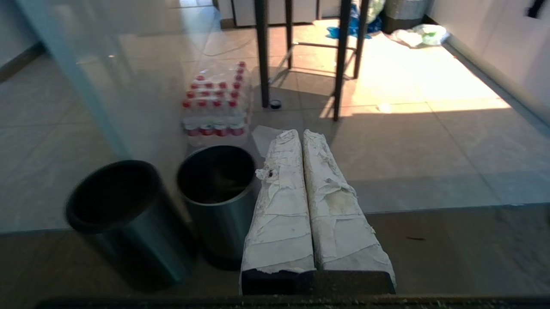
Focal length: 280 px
> How long is the bin near 142,222 from one end to the other?
Roughly 361 mm.
